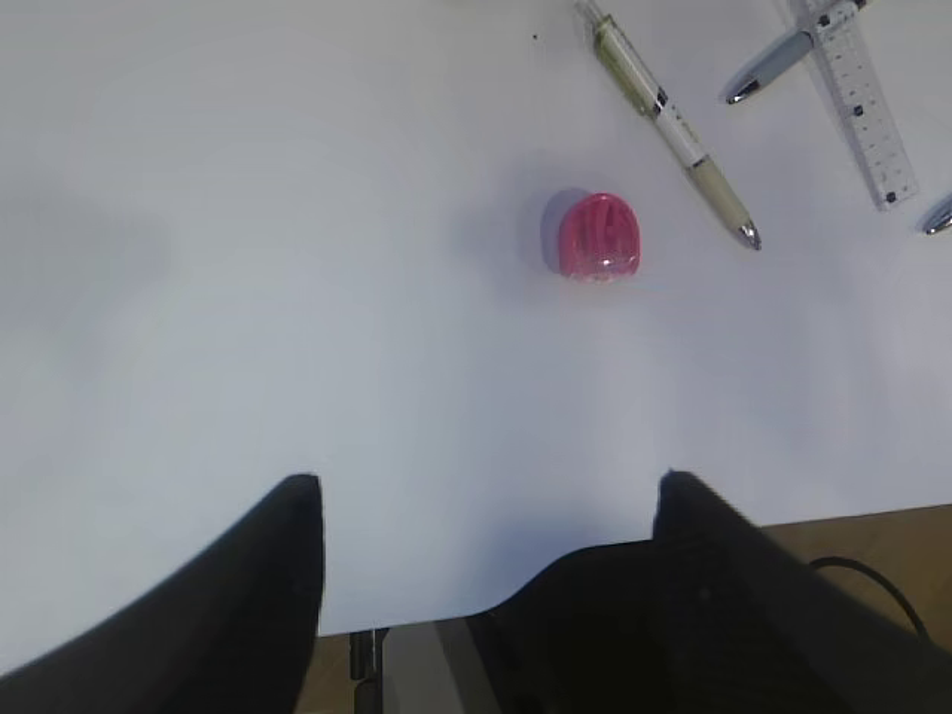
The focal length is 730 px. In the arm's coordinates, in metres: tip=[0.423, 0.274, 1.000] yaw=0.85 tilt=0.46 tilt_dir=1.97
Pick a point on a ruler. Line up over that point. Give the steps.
Ruler: at (844, 60)
Going straight down, the gripper lands at: (383, 419)
Offset right in the image ≈ 0.237 m
Offset up in the image ≈ 0.187 m
Image right, in the arm's axes = (cos(yaw), sin(yaw)) = (cos(0.85), sin(0.85)) = (0.660, 0.751)
Image up, in the arm's axes = (-sin(yaw), cos(yaw)) = (-0.751, 0.660)
Move = offset right × image right + offset up × image up = 0.237 × (0.660, 0.751) + 0.187 × (-0.751, 0.660) = (0.016, 0.301) m
New position = tip + move = (0.423, 0.274) + (0.016, 0.301) = (0.439, 0.575) m
Distance to move = √(0.016² + 0.301²) = 0.301 m
Lined up already (within 0.02 m)? 0.301 ≥ 0.02, so no
